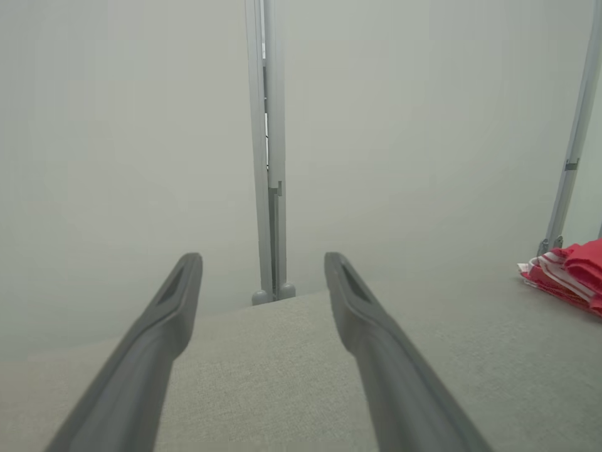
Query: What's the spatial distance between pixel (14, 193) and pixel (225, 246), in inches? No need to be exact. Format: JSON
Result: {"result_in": 16}
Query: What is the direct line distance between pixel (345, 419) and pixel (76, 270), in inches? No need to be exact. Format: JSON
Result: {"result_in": 23}
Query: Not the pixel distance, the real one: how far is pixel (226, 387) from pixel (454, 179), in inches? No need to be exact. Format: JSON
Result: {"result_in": 33}
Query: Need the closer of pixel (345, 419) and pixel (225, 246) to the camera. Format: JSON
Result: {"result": "pixel (345, 419)"}
